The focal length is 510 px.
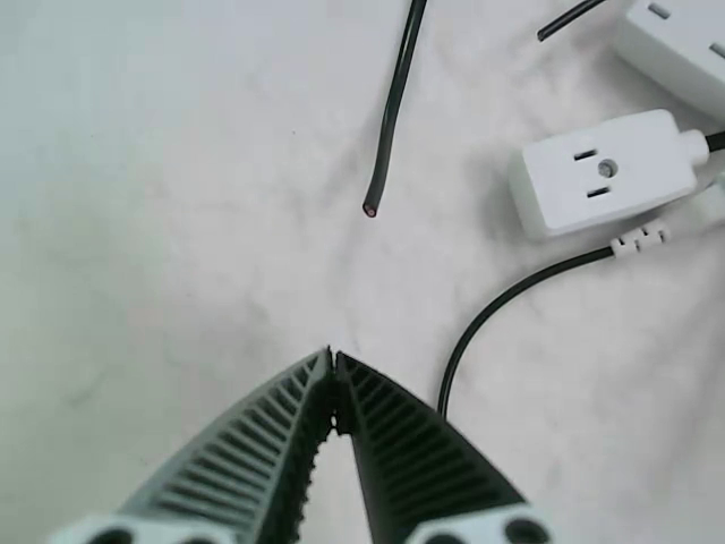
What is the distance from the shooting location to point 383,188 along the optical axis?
182mm

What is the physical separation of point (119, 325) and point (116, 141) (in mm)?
72

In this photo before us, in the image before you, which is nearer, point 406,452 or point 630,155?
point 406,452

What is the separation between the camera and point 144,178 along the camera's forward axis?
0.646 feet

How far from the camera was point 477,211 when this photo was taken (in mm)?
176

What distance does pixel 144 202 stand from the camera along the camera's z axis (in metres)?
0.196

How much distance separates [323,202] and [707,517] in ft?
0.522

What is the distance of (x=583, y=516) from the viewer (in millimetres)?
161

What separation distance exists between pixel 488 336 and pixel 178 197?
125mm

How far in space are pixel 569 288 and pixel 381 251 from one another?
0.064 meters

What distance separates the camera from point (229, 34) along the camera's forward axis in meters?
0.198

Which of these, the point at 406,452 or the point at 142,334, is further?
the point at 142,334

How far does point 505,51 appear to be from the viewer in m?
0.181

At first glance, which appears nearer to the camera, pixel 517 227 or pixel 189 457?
pixel 189 457

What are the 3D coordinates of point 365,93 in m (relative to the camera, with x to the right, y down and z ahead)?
(0.001, -0.065, 0.187)

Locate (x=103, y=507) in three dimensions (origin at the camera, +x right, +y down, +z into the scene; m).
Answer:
(-0.094, 0.085, 0.186)

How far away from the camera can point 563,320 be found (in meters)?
0.168

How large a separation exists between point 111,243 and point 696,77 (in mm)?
206

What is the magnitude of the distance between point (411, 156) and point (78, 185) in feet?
0.427

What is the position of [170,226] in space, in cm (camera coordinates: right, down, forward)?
(-7.3, -1.7, 19.3)

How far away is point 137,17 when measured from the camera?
0.205 metres

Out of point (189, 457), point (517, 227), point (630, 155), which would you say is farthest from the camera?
point (517, 227)

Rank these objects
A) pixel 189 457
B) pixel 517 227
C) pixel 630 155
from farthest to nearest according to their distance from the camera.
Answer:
pixel 517 227 > pixel 630 155 > pixel 189 457
